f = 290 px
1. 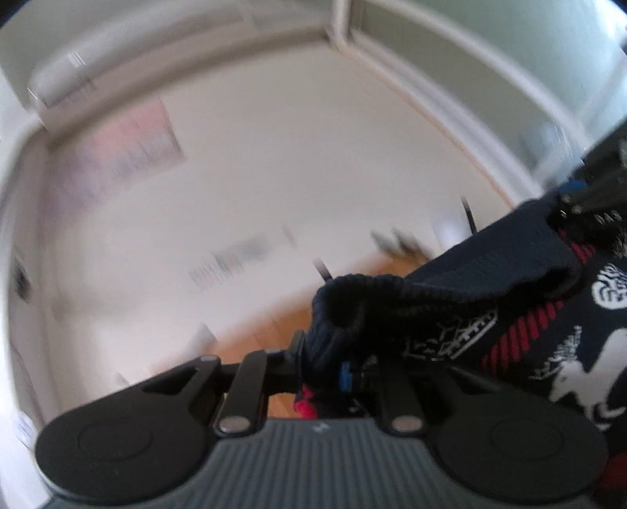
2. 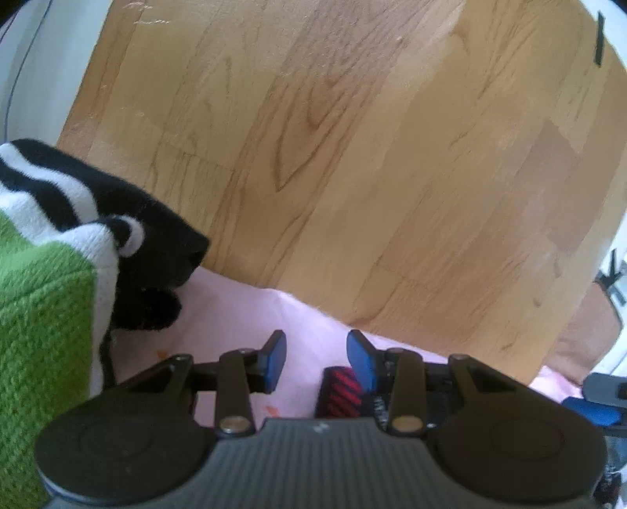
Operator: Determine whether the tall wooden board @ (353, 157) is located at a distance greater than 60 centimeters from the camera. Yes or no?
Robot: No.
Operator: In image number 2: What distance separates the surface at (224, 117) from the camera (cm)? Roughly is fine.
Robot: 22
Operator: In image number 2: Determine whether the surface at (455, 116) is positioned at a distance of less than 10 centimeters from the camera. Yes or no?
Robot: No.
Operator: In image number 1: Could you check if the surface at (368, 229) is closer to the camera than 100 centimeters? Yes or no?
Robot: Yes.
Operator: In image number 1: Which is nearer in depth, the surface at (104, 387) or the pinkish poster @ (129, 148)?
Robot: surface at (104, 387)
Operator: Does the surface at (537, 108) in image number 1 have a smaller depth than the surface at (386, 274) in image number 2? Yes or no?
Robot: No.
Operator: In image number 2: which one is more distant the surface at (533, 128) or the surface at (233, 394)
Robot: surface at (533, 128)
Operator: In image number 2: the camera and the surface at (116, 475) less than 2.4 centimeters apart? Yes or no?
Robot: No.
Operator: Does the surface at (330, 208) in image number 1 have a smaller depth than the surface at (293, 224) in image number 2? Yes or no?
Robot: No.
